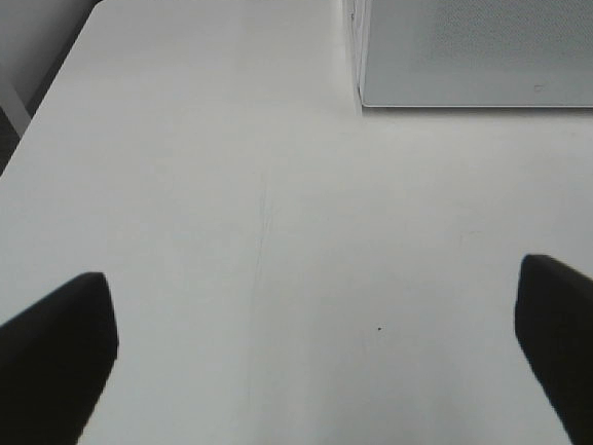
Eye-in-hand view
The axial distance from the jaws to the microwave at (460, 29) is 36.6 centimetres.
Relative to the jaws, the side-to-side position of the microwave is 13.2 centimetres to the right.
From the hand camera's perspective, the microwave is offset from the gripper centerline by 3.4 centimetres up.
